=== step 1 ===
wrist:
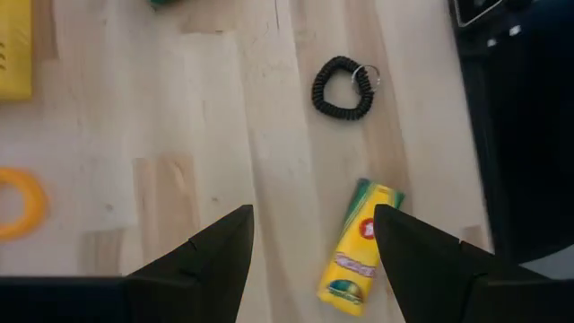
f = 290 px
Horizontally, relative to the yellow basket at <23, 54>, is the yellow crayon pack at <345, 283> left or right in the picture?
right
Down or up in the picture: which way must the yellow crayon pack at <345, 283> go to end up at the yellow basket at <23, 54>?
up
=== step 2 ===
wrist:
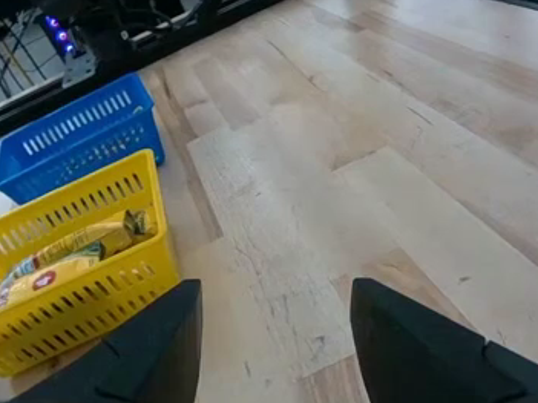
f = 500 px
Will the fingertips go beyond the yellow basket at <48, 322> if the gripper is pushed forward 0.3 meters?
yep
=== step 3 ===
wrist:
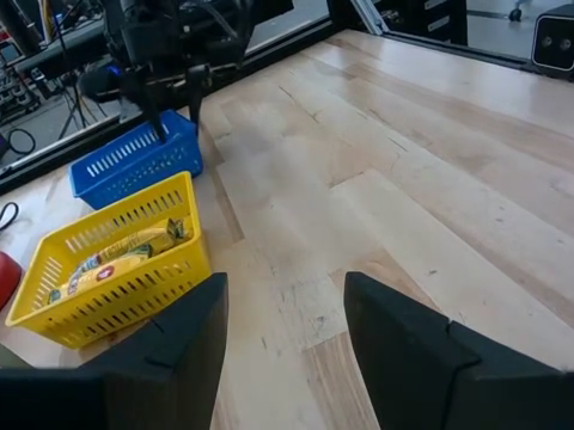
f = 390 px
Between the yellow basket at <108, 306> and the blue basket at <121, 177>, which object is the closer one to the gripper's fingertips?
the yellow basket
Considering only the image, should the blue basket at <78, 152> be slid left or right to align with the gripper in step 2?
right
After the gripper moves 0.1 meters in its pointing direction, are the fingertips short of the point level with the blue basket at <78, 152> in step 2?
yep
